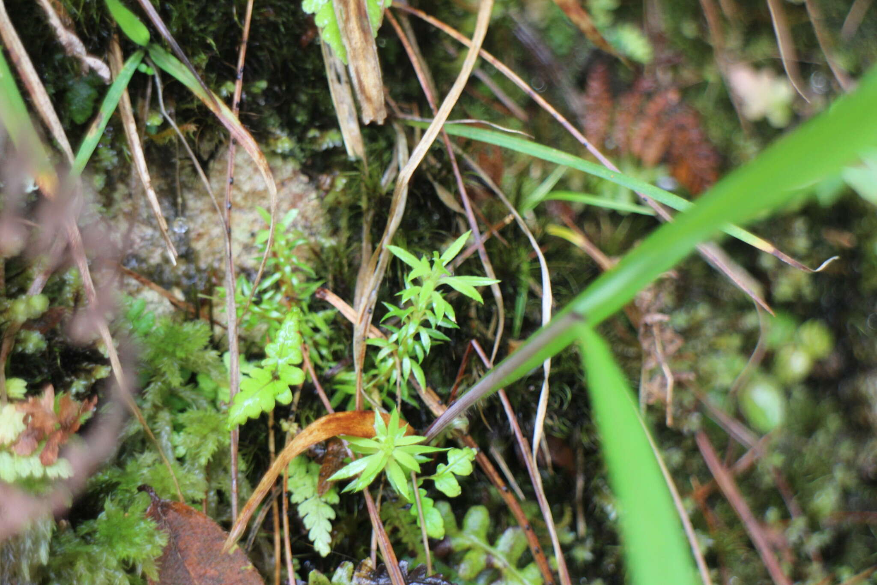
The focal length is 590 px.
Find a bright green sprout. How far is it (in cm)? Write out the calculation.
Location: (385, 457)
Edge pixels: (329, 479), (446, 449)
Size in the image = sqrt((446 - 329)**2 + (479 - 449)**2) = 121 px
True size ~ 2.5 cm
Distance = focal length * true size / size in the image = 590 * 2.5 / 121 = 12.2 cm
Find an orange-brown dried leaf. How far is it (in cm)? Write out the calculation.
Location: (302, 445)
Edge pixels: (225, 545), (372, 410)
Size in the image = sqrt((372 - 225)**2 + (545 - 410)**2) = 200 px
True size ~ 4.3 cm
Distance = focal length * true size / size in the image = 590 * 4.3 / 200 = 12.7 cm
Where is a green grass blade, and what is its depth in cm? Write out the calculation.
Location: (588, 168)
Edge pixels: (411, 121), (766, 244)
Size in the image = sqrt((766 - 411)**2 + (244 - 121)**2) = 376 px
True size ~ 8.8 cm
Distance = focal length * true size / size in the image = 590 * 8.8 / 376 = 13.8 cm
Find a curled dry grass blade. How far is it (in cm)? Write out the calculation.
Location: (231, 126)
Edge pixels: (147, 3), (271, 242)
Size in the image = sqrt((271 - 147)**2 + (242 - 3)**2) = 269 px
True size ~ 6.2 cm
Distance = focal length * true size / size in the image = 590 * 6.2 / 269 = 13.6 cm
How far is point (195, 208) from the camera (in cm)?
15.1
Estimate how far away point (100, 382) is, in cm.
13.2
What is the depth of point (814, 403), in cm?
18.6
